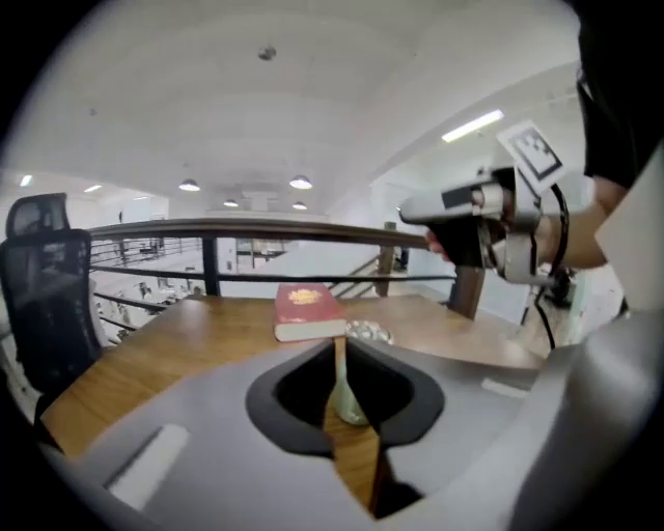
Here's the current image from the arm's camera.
Prompt: Of the surface at (374, 175) and the surface at (300, 303), which one is farther from the camera? Answer in a sentence.
Response: Of the surface at (300, 303) and the surface at (374, 175), the one farther from the camera is the surface at (374, 175).

Prompt: Please report the distance between the lens and the surface at (432, 235). Answer in a sentence.
Response: The range from the camera to the surface at (432, 235) is 0.17 m.

Prompt: Can you tell how far the surface at (425, 242) is from the camera? Answer in a sentence.
Response: Seen from the camera, the surface at (425, 242) lies at a depth of 0.72 m.

